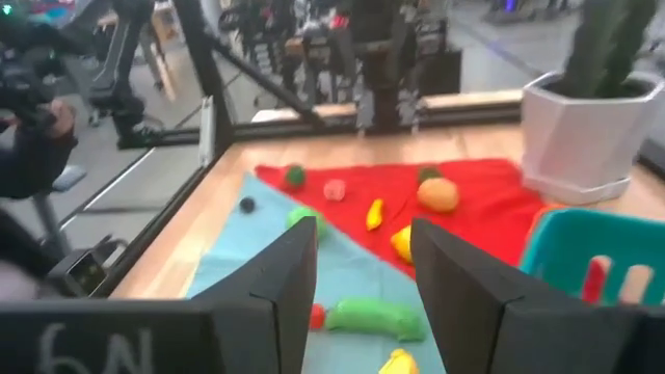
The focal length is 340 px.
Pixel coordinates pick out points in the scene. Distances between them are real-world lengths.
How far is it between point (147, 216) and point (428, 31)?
1.652 ft

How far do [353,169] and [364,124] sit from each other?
0.528 feet

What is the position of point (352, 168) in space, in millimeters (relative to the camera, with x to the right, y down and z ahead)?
(34, -32, 592)

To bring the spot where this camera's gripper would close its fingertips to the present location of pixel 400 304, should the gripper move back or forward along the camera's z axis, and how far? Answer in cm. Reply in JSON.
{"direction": "forward", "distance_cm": 20.7}

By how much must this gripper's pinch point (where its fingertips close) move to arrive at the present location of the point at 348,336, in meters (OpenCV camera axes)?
(0.004, 0.122, 0.209)

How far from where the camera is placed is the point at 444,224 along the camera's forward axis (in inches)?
17.21

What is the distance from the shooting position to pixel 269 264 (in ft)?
0.244

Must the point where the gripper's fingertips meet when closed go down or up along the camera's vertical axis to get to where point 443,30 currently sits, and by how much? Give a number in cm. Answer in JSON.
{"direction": "up", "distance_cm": 21.6}

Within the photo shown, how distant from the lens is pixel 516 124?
66.5cm

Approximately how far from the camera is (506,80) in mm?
2974

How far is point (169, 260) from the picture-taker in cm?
45.2

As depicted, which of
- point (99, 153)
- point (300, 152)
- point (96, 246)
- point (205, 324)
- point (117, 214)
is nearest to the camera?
point (205, 324)

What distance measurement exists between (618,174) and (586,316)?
0.501 metres

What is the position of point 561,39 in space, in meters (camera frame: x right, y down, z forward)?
(2.637, -1.698, 3.867)

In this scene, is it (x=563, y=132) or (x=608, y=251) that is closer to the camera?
(x=608, y=251)

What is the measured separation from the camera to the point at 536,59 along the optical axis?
3383 millimetres

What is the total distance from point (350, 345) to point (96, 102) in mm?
775

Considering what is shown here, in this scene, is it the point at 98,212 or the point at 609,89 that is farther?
the point at 98,212

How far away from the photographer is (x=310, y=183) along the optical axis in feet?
1.865

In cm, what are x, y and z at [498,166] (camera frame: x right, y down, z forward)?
(26.2, -3.2, 53.5)

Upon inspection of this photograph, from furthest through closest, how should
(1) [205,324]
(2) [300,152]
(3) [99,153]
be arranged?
(3) [99,153] → (2) [300,152] → (1) [205,324]

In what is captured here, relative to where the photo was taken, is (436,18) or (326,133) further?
(326,133)

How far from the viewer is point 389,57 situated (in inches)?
17.04

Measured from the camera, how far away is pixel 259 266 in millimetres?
74

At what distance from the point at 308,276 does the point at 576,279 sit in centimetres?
33.8

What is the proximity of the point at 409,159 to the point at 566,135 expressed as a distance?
0.245 m

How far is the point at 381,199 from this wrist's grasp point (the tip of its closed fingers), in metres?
0.396
